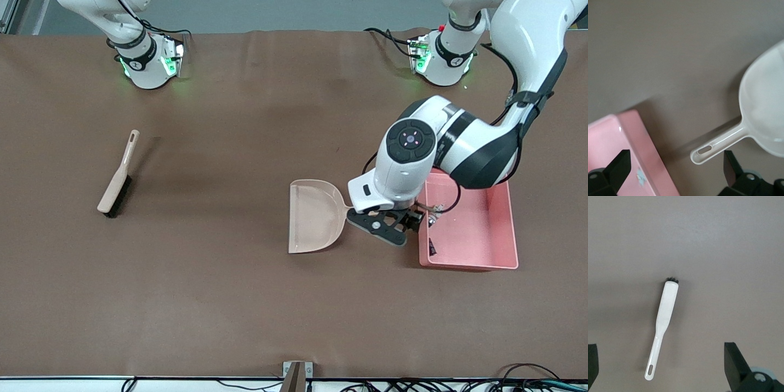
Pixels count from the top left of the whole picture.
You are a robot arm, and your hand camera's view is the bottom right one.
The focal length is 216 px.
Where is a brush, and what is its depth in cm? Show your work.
Position in the image: (663, 320)
Opposite edges: (648, 379), (672, 281)
Size in pixels = √((672 − 648)² + (379 − 281)²) = 101 px
Physical size ≈ 27.7 cm
Distance from the camera = focal length × physical size / size in pixels = 216 × 27.7 / 101 = 59.2 cm
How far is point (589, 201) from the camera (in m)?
0.615
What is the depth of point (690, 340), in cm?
66.4
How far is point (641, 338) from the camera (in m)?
0.662
